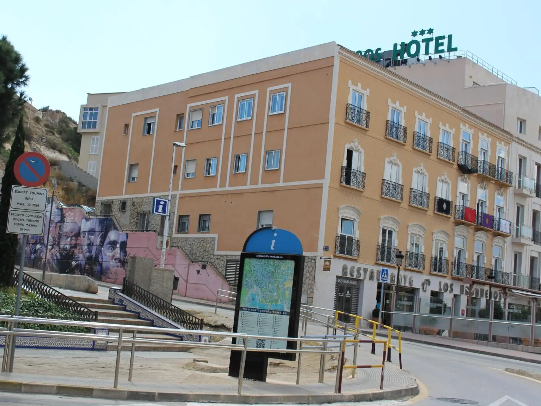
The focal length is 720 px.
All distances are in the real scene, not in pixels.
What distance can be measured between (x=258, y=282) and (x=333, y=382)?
2720 millimetres

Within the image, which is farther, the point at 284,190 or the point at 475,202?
the point at 475,202

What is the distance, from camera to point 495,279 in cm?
5059

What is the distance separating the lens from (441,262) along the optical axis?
4613 cm

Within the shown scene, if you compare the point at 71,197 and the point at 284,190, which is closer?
the point at 284,190

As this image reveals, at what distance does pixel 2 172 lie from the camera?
70149 millimetres

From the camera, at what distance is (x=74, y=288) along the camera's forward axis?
89.1 feet

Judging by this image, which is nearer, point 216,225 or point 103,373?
point 103,373

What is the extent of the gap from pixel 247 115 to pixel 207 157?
4249 millimetres

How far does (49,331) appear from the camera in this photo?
34.1 ft

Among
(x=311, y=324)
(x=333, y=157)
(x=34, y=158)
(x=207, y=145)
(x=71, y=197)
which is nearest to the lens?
(x=34, y=158)

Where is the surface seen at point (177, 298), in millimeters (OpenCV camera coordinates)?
(-5136, 5250, 39416)

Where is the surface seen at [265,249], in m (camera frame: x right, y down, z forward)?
(-0.09, 0.89, 13.71)

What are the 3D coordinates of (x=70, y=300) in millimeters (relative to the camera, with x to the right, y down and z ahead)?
(-5396, 2634, 19161)

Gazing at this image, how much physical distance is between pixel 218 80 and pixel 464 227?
19.2 meters

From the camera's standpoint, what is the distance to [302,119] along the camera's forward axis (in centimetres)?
4050

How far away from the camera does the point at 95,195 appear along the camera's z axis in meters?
74.2

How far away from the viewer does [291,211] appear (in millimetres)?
40115

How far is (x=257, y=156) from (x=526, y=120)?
25.1m

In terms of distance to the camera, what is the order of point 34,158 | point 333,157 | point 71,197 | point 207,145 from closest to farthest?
point 34,158 < point 333,157 < point 207,145 < point 71,197

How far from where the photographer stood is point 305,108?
40.4 m

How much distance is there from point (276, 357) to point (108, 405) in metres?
3.79

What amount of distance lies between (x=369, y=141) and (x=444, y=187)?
28.1 ft
